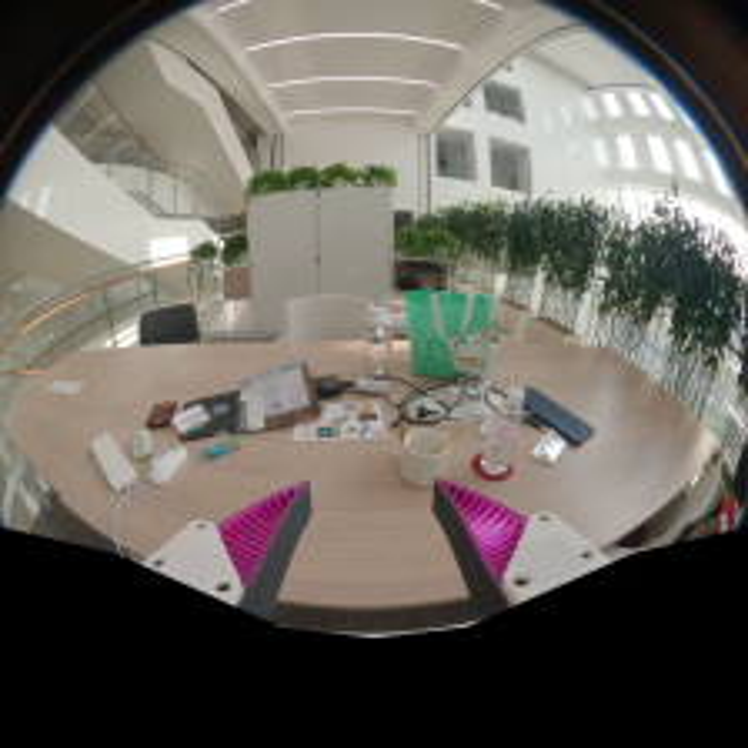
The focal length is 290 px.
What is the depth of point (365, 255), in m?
2.868
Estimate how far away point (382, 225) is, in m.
2.746
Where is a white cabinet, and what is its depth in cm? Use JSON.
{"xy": [318, 242], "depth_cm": 277.7}
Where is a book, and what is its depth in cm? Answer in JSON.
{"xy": [275, 399], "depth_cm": 71.9}
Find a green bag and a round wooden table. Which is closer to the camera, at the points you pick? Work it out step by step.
Green bag: pixel (449, 328), depth ≈ 82.3 cm
Round wooden table: pixel (352, 502), depth ≈ 46.5 cm
Depths: 46.5 < 82.3
Closer: round wooden table
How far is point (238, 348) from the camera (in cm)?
110.9
